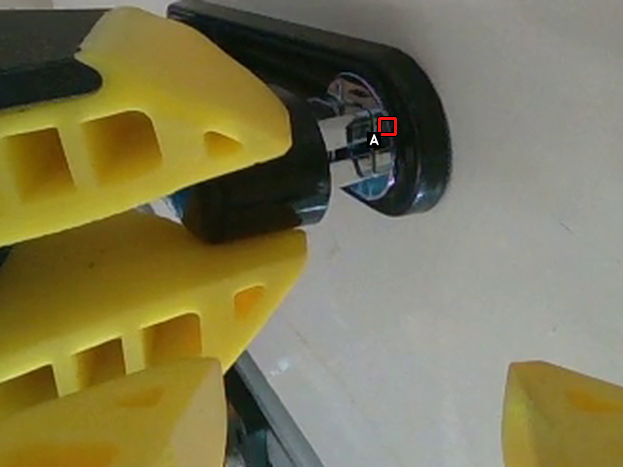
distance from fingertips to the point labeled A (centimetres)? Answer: about 6.8 cm
